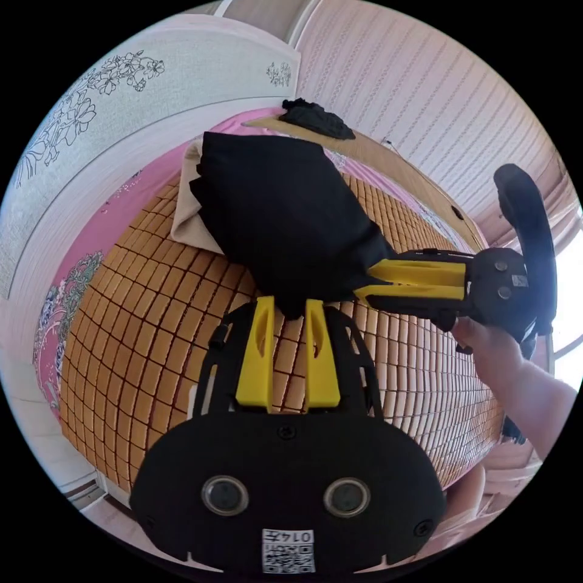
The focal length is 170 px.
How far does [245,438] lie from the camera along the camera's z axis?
1.69 inches

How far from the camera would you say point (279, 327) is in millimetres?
245

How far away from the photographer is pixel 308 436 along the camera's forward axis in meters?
0.044

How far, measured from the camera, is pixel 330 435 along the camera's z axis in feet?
0.146
